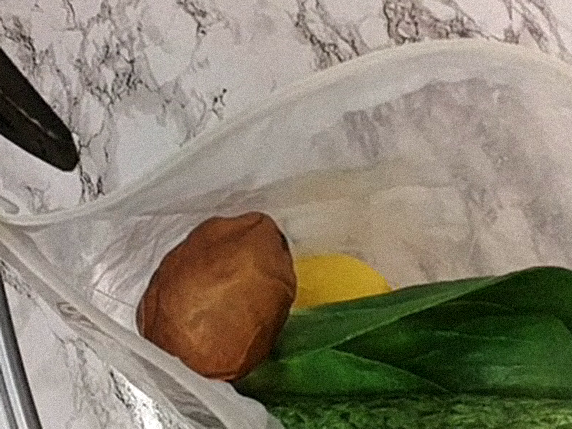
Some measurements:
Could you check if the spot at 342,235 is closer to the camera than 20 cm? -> no
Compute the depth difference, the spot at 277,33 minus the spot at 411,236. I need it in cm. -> around 6.0 cm
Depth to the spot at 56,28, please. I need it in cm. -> around 42.5 cm
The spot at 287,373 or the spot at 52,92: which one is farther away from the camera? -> the spot at 52,92
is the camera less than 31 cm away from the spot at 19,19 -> no
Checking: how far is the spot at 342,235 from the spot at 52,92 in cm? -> around 28.2 cm
